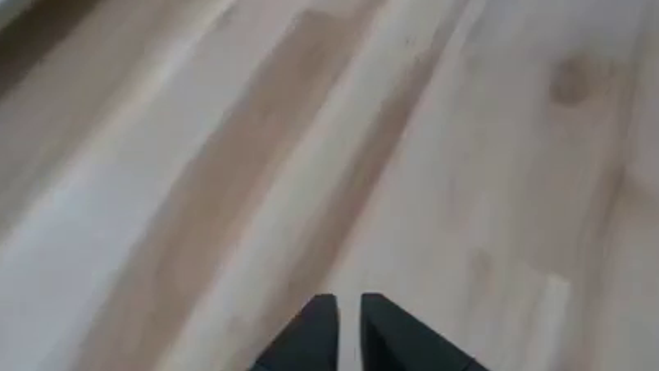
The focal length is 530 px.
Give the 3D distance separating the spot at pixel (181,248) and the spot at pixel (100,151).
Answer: Just about 0.076 meters.
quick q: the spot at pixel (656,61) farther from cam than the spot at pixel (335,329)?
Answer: Yes.
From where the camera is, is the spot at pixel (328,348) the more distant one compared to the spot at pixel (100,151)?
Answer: No.
